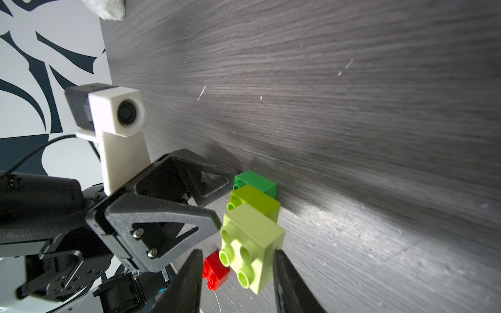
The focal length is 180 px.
Would a 2 cm advance of the TCP along its approach vector fall short of the palest brick at pixel (254, 229)? No
How far must the end effector travel sideways and vertically to aim directly at the palest brick at pixel (254, 229) in cm? Reply in plain English. Depth aside, aligning with the palest brick at pixel (254, 229) needs a move of 0.5 cm to the right and 1.2 cm up.
